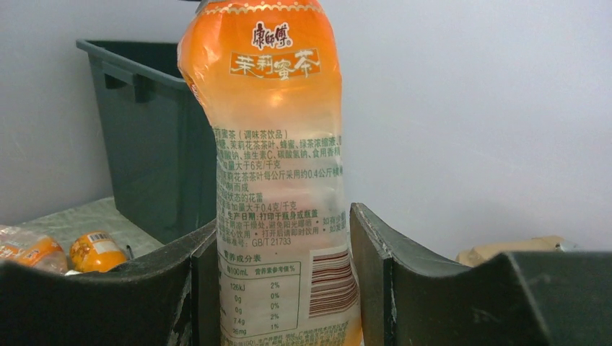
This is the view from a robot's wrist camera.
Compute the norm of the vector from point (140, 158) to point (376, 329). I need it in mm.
approx 552 millimetres
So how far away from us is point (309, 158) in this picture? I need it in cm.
About 8.7 centimetres.
